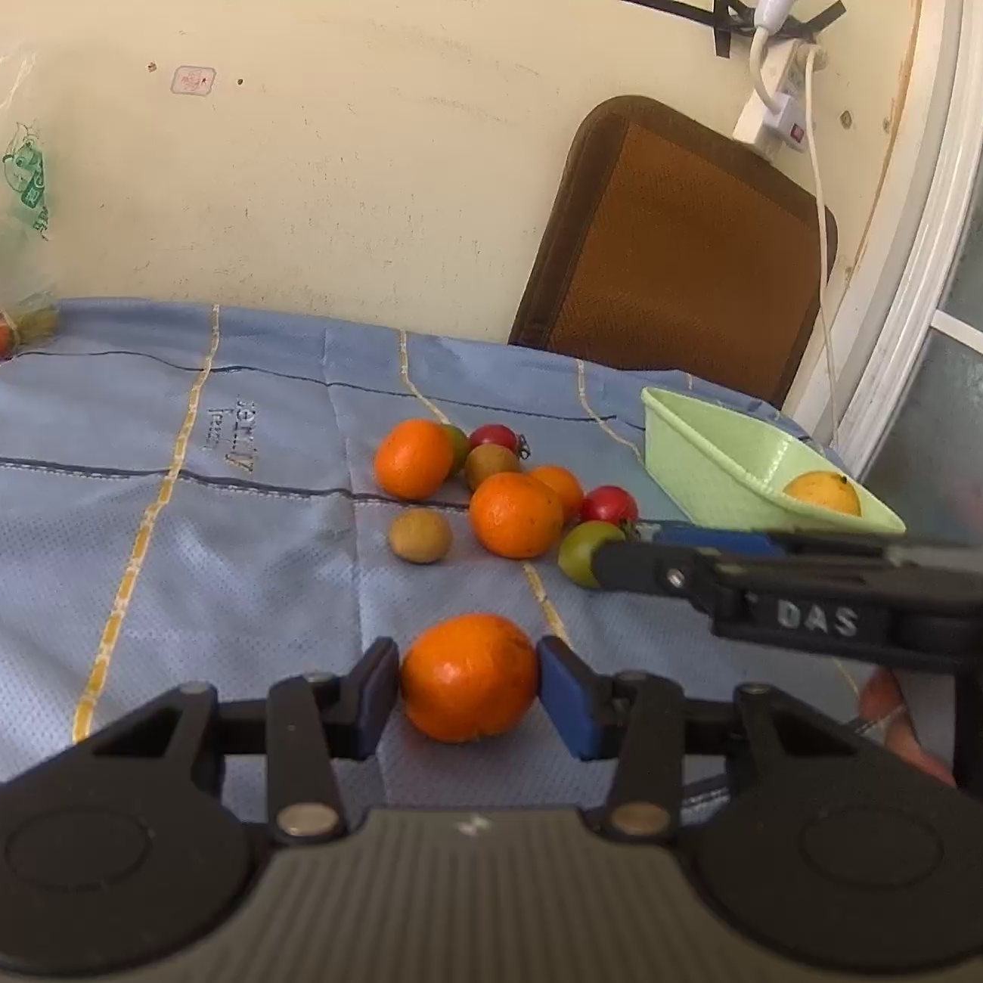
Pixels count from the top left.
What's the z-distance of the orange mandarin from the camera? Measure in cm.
13.1
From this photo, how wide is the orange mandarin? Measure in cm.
3.4
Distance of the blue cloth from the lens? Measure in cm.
19.1
